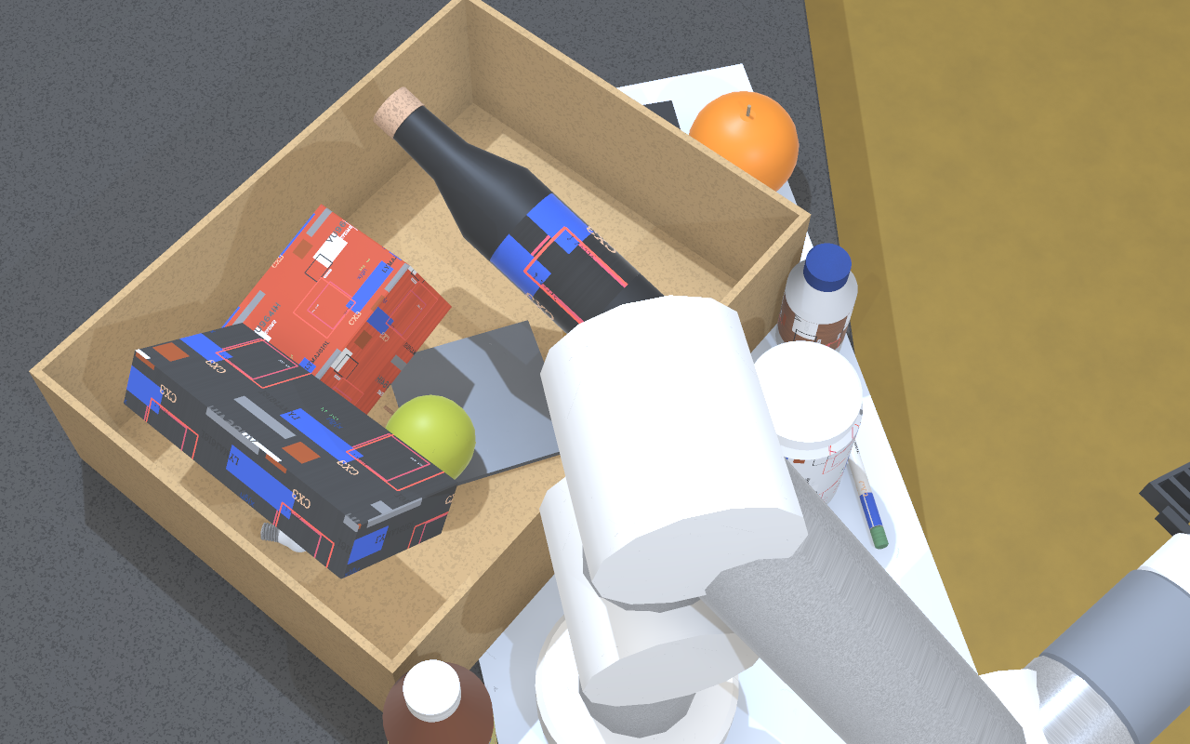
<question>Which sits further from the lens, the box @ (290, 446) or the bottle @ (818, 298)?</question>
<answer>The bottle is further away.</answer>
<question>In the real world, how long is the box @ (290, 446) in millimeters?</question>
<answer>Estimated 198 millimeters.</answer>
